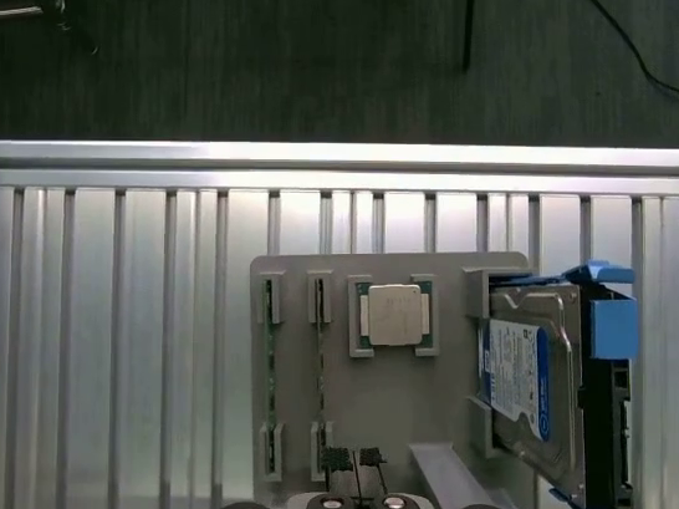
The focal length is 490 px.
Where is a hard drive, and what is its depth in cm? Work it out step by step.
Position in the image: (557, 392)
Endpoints: (554, 487), (558, 283)
Size in the image = sqrt((558 - 554)^2 + (487 - 283)^2) = 204 px
Real size: about 10.1 cm
Depth = focal length * real size / size in the image = 490 * 10.1 / 204 = 24.3 cm
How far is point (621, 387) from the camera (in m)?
0.22
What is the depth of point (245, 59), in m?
1.24
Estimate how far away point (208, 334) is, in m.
0.37
